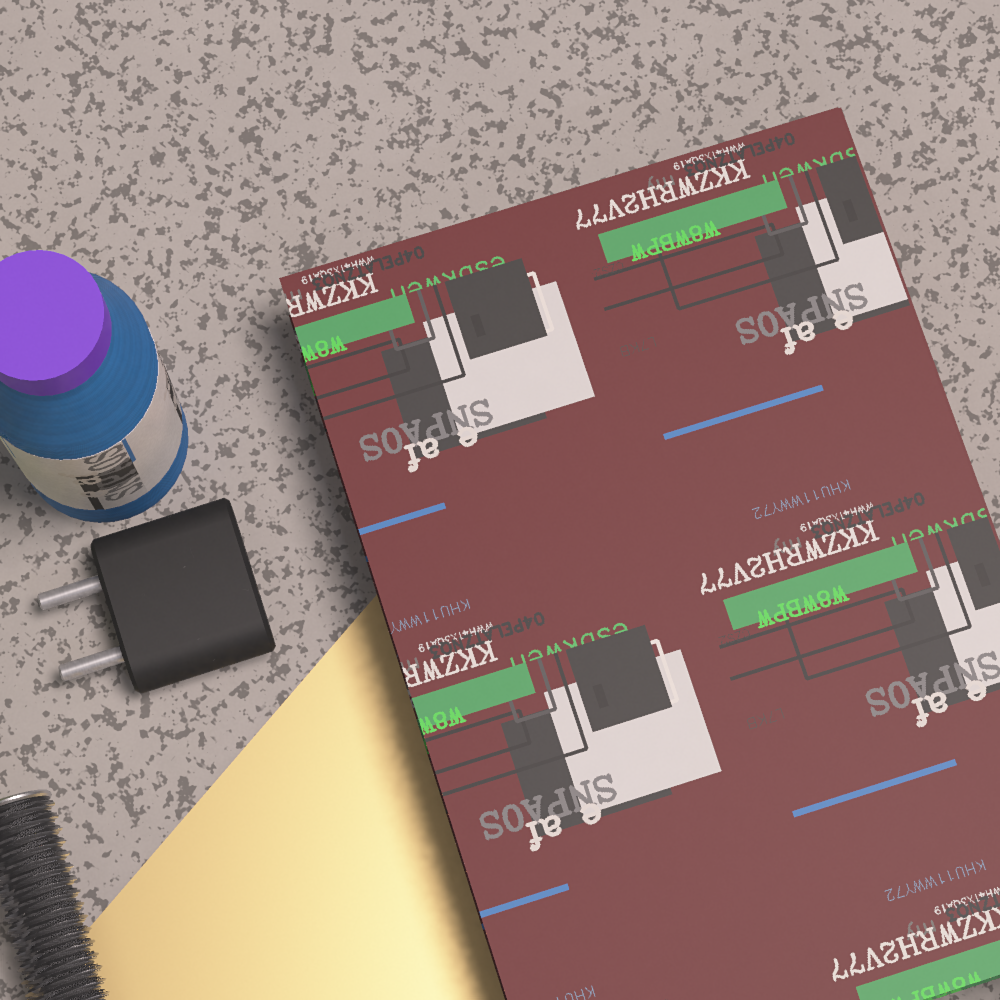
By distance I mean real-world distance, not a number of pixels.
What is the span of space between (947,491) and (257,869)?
194mm

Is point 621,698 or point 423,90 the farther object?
point 423,90

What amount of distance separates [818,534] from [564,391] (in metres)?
0.07

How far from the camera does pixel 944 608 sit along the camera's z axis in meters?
0.73

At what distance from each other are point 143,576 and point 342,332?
0.08 metres

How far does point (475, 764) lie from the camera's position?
0.73 metres

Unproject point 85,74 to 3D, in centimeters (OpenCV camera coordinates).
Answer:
(-10.9, -11.2, 80.3)

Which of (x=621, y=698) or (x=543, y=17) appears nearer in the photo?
(x=621, y=698)

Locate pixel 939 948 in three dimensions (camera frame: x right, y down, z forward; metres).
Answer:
(0.104, 0.106, 0.716)

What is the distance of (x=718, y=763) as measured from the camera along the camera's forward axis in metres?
0.73

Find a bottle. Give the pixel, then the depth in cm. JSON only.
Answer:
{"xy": [84, 391], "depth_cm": 68.5}

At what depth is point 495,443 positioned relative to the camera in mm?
744

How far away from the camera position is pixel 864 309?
0.75m

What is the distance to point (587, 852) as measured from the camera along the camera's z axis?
72.1cm

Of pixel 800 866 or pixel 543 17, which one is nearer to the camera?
pixel 800 866

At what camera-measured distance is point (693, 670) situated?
73.1 cm

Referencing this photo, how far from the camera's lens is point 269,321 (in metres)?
0.79
